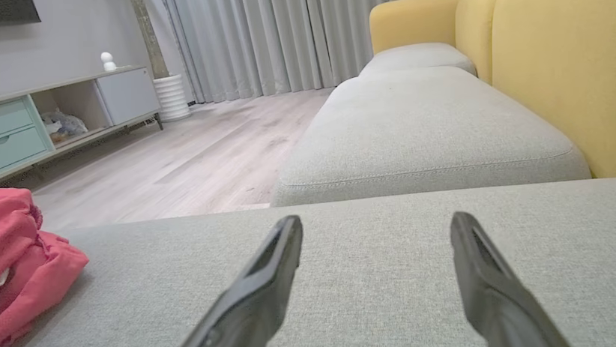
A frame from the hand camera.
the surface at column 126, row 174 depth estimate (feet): 7.1
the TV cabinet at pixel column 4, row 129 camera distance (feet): 6.8
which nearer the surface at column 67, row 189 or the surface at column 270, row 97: surface at column 67, row 189
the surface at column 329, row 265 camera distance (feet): 1.0
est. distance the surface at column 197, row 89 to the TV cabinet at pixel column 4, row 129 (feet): 7.1
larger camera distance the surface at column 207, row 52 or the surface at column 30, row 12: surface at column 207, row 52
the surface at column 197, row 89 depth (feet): 13.5
